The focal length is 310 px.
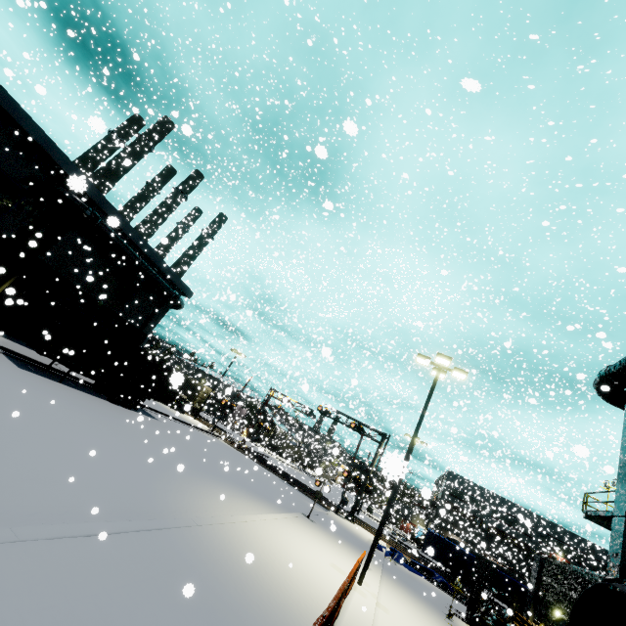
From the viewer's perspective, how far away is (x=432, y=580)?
23750 mm

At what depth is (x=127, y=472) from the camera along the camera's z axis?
33.8ft

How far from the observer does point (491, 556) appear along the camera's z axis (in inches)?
2223

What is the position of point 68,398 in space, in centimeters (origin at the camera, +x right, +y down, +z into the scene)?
(-1183, 415, 1517)

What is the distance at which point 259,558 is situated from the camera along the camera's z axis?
29.6 ft

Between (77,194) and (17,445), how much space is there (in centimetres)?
1953

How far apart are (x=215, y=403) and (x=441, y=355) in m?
70.5

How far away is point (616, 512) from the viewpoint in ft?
46.2

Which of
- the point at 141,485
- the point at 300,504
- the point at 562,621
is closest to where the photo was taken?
the point at 141,485

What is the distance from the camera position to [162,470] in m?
12.7

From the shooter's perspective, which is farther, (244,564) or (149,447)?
(149,447)

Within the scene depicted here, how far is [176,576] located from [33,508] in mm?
2998

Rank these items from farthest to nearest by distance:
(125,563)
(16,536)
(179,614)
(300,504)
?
(300,504), (125,563), (179,614), (16,536)

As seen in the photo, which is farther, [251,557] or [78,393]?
[78,393]

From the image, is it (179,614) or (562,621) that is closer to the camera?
(179,614)

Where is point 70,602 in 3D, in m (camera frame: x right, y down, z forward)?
(-3.15, 3.76, 4.07)

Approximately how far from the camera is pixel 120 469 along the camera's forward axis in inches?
405

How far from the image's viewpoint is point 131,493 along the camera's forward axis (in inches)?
354

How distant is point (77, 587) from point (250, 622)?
3251 mm

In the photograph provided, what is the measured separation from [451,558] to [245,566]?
89.7 feet

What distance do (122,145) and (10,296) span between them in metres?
15.0

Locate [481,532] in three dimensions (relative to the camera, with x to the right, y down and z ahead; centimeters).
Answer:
(3197, 4161, 5931)

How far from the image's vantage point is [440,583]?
958 inches
